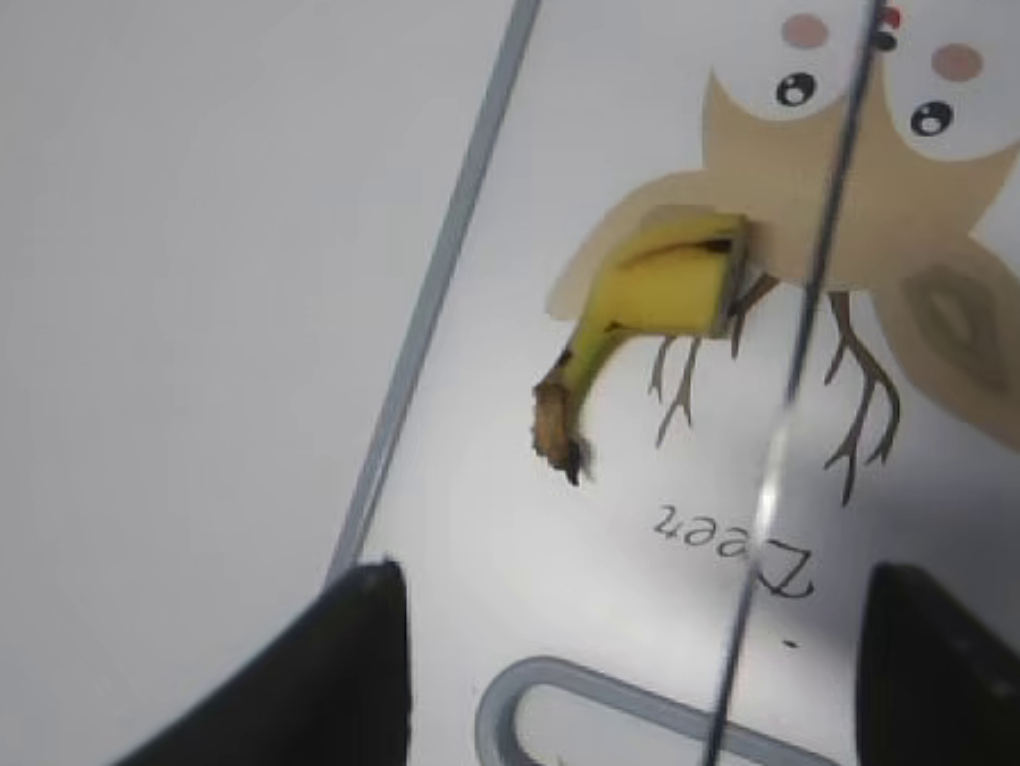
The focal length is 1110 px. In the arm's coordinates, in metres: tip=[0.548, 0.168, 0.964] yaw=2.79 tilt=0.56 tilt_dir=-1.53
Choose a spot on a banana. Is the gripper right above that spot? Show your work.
Banana: at (662, 296)
Spot straight below the gripper: (782, 576)
Offset right in the image ~ -0.028 m
Offset up in the image ~ 0.074 m
Image right, in the arm's axes = (cos(yaw), sin(yaw)) = (cos(2.79), sin(2.79)) = (-0.939, 0.344)
Image up, in the arm's axes = (-sin(yaw), cos(yaw)) = (-0.344, -0.939)
Move = offset right * image right + offset up * image up = -0.028 * (-0.939, 0.344) + 0.074 * (-0.344, -0.939) = (0.001, -0.079) m
Target = tip + move = (0.548, 0.168) + (0.001, -0.079) = (0.549, 0.089) m
Length of the move = sqrt(0.001**2 + (-0.079)**2) = 0.079 m
Lined up (within 0.02 m)? 0.079 >= 0.02, so no
